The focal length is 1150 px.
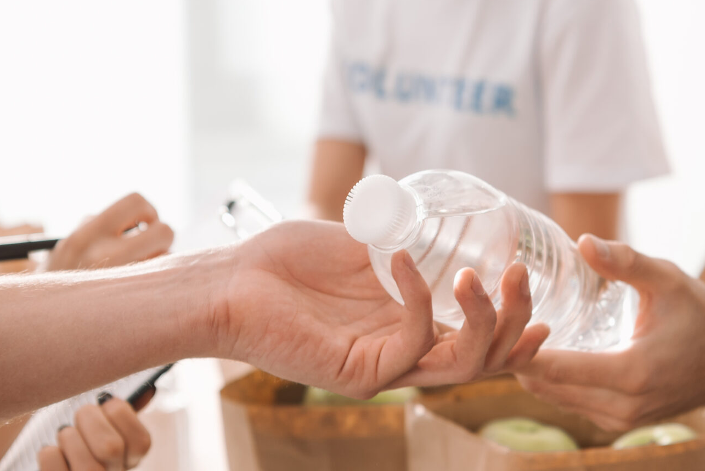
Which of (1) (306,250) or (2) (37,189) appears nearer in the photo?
(1) (306,250)

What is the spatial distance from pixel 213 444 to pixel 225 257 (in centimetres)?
112

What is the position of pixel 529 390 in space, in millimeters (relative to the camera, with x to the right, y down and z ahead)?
(142, 124, 914)

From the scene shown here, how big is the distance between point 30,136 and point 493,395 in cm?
313

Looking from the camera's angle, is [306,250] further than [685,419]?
No

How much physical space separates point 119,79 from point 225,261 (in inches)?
130

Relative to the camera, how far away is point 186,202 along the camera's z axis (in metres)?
4.18

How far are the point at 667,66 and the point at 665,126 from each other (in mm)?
186

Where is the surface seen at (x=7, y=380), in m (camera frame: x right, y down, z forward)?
(-0.22, 0.09, 0.77)

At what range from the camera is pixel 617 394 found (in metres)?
0.89

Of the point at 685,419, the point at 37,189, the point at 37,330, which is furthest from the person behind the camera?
the point at 37,189

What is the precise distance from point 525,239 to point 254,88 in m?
3.41

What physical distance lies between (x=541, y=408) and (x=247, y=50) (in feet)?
11.0

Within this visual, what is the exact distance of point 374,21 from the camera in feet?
5.78

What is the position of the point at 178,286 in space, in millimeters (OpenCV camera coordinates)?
(-120, 36, 820)

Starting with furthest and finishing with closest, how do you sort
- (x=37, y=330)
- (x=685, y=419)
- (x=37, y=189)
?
(x=37, y=189)
(x=685, y=419)
(x=37, y=330)

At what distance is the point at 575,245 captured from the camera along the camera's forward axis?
1.06 meters

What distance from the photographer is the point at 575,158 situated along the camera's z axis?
1.53m

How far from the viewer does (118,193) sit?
3997mm

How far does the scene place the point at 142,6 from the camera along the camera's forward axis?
406cm

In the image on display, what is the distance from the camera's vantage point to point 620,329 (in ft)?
3.43

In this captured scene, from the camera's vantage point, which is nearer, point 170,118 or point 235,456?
point 235,456

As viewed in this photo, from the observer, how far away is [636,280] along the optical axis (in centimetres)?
87
